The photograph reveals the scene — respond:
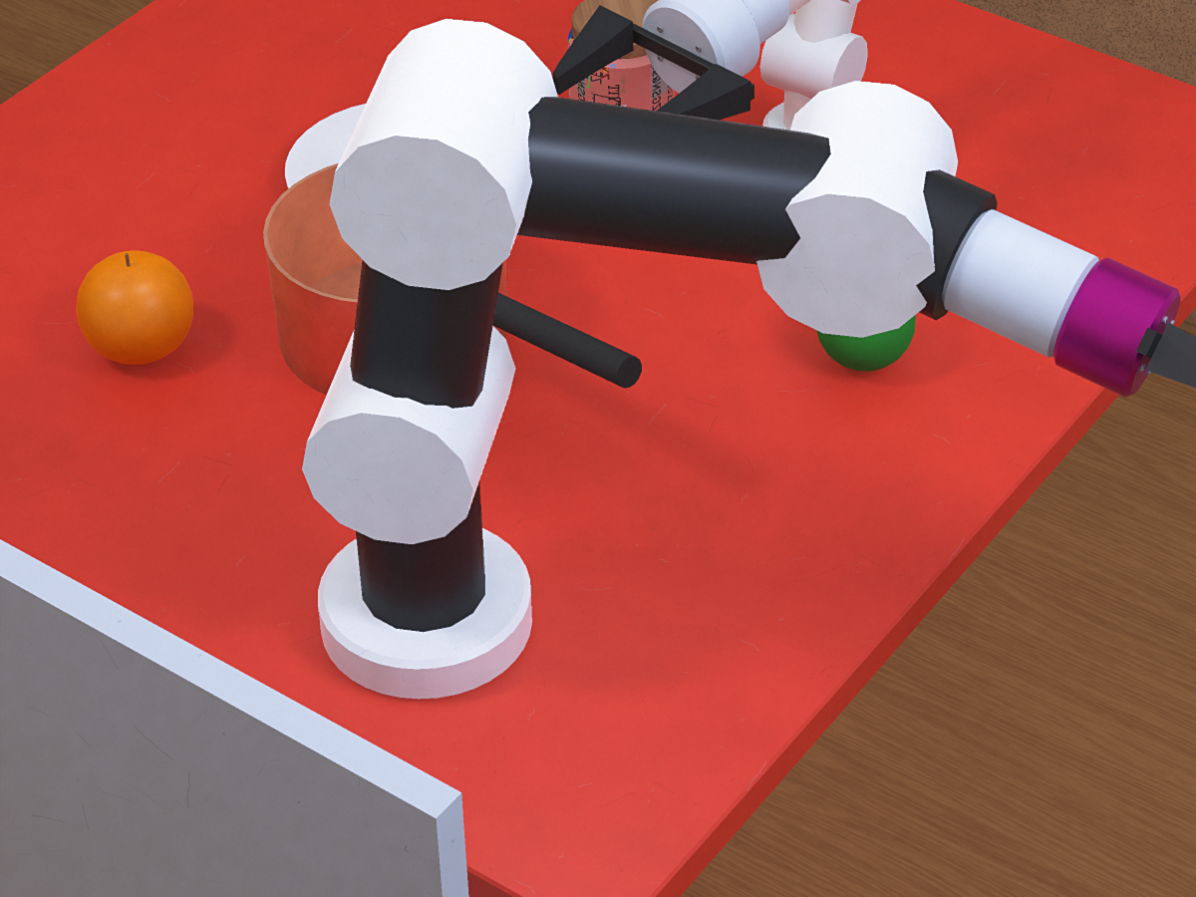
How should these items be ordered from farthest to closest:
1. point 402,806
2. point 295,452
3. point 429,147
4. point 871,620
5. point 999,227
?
point 295,452
point 871,620
point 999,227
point 429,147
point 402,806

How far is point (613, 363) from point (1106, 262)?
0.363 metres

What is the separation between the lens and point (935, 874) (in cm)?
261.7

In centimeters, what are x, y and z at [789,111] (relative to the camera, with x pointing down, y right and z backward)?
(-25.6, 14.6, -215.5)

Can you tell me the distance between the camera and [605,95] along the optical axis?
2130 millimetres

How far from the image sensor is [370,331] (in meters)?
1.630

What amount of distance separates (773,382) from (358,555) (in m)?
0.376

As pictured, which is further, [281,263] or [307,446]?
[281,263]

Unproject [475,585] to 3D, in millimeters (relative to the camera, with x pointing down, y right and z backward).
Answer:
(86, -77, -1779)

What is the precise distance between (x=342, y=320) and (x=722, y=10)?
0.333 m

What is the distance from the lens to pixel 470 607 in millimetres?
1783

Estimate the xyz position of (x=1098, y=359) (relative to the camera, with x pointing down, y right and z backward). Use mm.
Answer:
(-50, 281, -1592)

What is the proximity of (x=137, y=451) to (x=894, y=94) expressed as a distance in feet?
2.006

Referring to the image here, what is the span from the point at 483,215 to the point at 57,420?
1.871 ft

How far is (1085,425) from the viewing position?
1.994 metres

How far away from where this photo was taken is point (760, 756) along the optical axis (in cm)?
174.2

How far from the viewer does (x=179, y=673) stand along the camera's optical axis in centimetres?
143.6

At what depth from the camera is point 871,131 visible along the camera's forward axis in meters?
1.634

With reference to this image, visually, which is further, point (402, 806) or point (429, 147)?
point (429, 147)

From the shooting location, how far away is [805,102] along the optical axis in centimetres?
214.0

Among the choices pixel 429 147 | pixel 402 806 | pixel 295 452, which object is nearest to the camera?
pixel 402 806

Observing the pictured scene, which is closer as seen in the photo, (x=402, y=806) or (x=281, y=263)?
(x=402, y=806)

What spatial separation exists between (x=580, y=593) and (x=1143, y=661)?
3.668 feet
